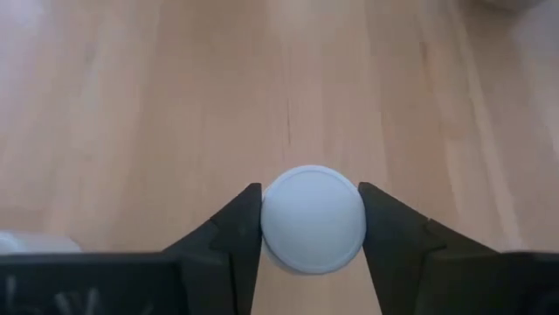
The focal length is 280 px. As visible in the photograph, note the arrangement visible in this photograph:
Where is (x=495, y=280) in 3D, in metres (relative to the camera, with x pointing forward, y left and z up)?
(0.043, -0.033, -0.019)

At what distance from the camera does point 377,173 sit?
0.209 meters

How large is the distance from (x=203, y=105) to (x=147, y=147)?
5.2cm

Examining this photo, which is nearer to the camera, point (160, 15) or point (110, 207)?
point (110, 207)

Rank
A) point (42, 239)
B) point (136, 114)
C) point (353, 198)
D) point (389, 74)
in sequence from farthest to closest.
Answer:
1. point (389, 74)
2. point (136, 114)
3. point (42, 239)
4. point (353, 198)

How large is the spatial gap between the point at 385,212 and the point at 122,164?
183mm

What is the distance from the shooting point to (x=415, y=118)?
227 mm

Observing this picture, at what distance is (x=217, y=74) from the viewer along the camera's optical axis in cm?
23.0

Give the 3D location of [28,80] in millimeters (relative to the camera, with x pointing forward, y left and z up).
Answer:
(217, 194, 60)

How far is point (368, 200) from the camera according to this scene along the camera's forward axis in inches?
3.70

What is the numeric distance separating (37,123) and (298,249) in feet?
0.730

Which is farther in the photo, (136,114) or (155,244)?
(136,114)

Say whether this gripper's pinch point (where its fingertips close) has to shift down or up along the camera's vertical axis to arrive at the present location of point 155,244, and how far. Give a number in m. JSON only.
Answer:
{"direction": "down", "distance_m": 0.037}

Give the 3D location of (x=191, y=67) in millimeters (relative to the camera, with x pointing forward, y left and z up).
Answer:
(231, 71, 74)

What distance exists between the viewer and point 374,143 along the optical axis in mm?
217

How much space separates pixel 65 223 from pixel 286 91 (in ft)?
0.591

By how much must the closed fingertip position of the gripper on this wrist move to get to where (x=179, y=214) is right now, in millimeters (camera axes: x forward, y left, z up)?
(81, 77, -19)

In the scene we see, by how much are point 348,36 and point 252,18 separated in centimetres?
8.7

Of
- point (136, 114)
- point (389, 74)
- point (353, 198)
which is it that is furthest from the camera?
point (389, 74)

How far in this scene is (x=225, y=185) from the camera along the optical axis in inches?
7.82

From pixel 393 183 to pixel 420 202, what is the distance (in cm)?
2.3

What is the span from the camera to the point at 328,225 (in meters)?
0.095

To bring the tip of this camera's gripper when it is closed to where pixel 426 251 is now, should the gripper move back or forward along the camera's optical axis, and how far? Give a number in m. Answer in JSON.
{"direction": "back", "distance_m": 0.047}

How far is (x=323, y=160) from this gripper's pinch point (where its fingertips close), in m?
0.104

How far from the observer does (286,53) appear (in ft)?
0.792

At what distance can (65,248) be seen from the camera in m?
0.177

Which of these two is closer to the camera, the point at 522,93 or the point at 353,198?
the point at 353,198
